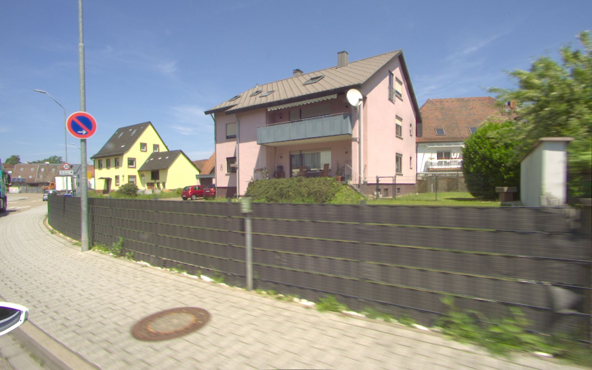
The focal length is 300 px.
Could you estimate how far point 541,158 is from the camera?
572 centimetres

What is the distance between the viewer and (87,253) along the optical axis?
6.61 m

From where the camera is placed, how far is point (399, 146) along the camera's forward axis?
24174 millimetres

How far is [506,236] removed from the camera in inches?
102

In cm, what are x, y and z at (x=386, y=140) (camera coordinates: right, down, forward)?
(642, -344, 2161)

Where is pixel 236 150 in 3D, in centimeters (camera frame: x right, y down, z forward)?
(-515, -327, 2588)

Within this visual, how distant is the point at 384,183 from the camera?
70.6 feet

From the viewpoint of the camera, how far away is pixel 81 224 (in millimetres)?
8295

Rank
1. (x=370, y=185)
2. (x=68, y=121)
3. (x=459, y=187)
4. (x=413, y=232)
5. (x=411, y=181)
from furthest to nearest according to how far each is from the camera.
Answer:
(x=459, y=187)
(x=411, y=181)
(x=370, y=185)
(x=68, y=121)
(x=413, y=232)

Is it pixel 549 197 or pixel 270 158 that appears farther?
pixel 270 158

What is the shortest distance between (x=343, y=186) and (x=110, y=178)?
4898 cm

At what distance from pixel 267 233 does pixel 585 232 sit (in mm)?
3215

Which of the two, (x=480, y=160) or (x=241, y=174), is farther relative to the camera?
(x=241, y=174)

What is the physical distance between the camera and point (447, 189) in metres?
31.7

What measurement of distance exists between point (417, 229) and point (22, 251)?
8.79 m

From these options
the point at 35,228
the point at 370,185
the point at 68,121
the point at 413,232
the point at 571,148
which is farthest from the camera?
the point at 370,185

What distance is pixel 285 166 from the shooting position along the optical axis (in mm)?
22319

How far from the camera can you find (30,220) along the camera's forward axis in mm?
14100

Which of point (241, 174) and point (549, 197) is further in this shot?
point (241, 174)

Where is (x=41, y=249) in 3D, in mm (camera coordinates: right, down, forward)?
(-6132, 1361, 7289)

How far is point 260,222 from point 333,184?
43.0 ft

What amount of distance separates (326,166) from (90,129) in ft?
47.3

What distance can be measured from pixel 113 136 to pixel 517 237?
6705 cm
